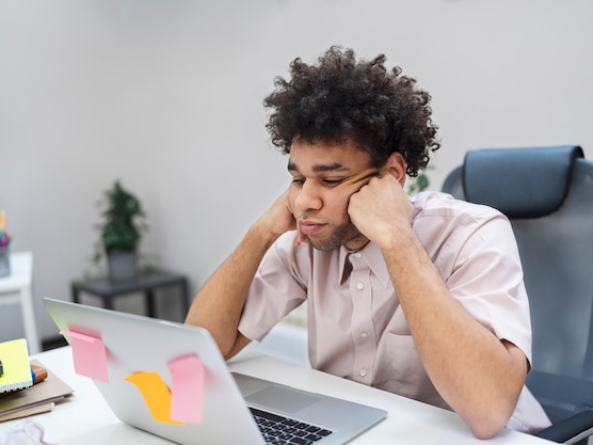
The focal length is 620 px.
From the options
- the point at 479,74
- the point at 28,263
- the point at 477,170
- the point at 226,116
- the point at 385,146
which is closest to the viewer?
the point at 385,146

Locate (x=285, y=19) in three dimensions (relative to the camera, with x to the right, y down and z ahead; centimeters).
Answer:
(-5, -84, 258)

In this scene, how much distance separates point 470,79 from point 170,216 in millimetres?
1981

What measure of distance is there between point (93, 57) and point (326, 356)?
268 cm

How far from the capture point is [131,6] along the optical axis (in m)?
3.38

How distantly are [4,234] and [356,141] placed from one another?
1607 millimetres

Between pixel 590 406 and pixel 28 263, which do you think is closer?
pixel 590 406

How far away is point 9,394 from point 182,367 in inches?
20.1

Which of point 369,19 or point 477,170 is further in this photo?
point 369,19

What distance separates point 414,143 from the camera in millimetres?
1249

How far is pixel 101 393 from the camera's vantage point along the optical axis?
0.95 metres

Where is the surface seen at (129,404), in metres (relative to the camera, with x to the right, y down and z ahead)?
(-0.24, 0.26, 0.90)

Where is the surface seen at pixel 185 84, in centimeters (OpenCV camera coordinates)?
(-57, -70, 318)

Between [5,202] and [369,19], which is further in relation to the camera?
[5,202]

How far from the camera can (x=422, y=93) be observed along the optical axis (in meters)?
1.31

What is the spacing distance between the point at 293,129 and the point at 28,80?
8.23 feet

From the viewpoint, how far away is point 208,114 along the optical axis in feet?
10.1

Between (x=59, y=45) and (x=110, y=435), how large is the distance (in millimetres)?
2829

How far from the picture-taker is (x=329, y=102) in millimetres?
1155

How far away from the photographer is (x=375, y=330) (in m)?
1.23

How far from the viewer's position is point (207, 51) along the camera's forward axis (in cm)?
301

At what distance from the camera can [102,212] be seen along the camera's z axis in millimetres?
3238

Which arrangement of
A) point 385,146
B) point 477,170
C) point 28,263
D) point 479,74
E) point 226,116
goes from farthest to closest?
point 226,116 > point 28,263 > point 479,74 > point 477,170 > point 385,146
